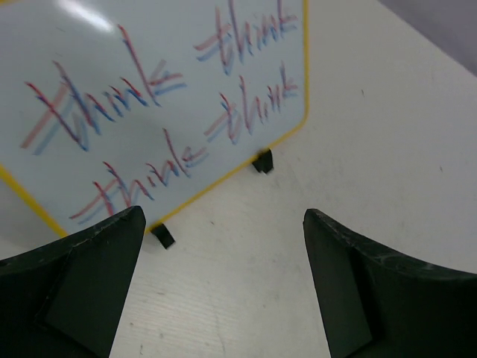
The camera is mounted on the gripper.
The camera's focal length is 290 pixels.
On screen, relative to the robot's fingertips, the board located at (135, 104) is higher.
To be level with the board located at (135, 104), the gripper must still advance 10.8cm.
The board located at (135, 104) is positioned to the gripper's left.
